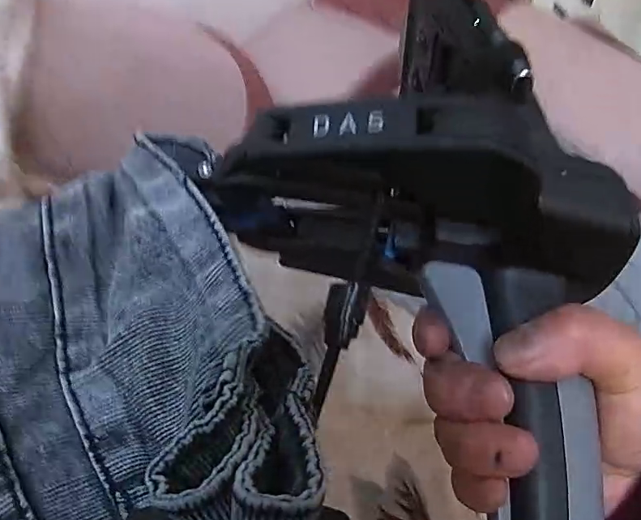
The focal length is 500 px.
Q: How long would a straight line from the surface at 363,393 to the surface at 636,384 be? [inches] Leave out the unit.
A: 12.2
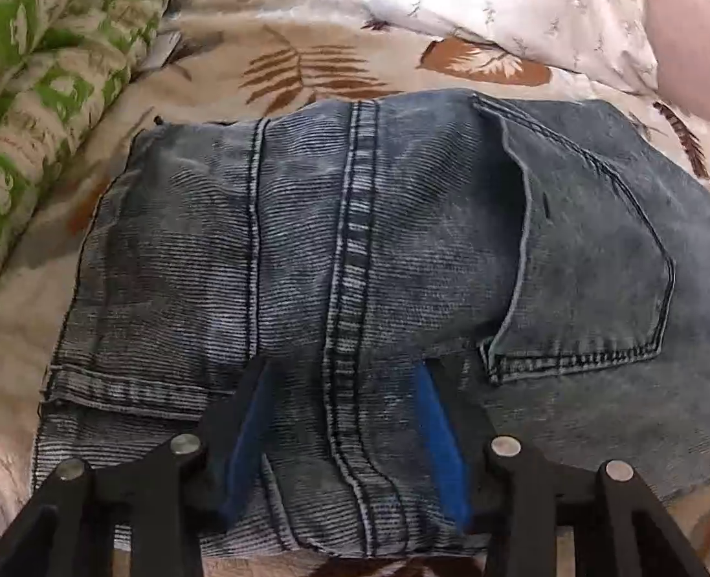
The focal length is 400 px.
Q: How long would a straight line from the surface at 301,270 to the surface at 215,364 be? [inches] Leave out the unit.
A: 1.5
